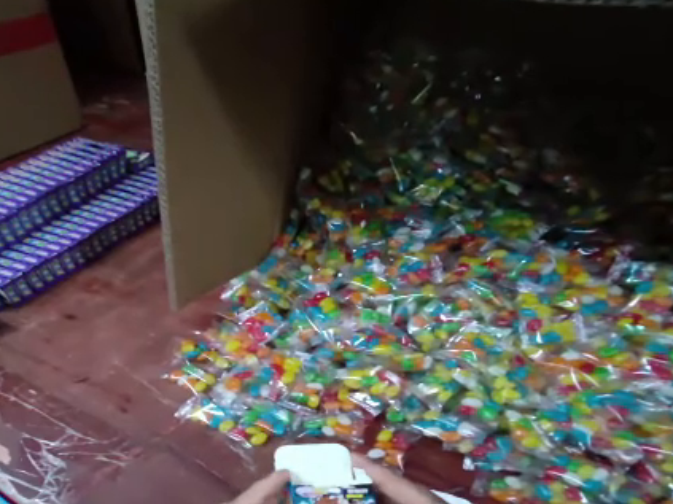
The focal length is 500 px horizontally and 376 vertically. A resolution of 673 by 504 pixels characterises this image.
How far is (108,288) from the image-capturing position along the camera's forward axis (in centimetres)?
56.6

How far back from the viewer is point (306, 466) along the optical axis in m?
0.263

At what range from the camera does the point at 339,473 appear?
0.262 meters

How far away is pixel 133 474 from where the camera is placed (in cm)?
34.4

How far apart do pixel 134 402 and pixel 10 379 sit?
13.2 centimetres

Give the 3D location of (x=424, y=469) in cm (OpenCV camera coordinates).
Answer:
(8.0, 24.1, 39.9)

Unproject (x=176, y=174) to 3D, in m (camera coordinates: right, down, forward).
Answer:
(-0.116, -0.072, 0.383)

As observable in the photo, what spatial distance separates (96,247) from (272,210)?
23.7 cm

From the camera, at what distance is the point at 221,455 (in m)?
0.375

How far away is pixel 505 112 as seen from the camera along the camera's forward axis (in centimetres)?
68.6

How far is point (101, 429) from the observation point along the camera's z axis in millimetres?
381

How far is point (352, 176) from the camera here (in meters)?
0.636

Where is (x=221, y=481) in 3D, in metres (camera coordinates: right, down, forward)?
(-0.088, 0.242, 0.352)

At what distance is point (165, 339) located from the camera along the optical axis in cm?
49.5
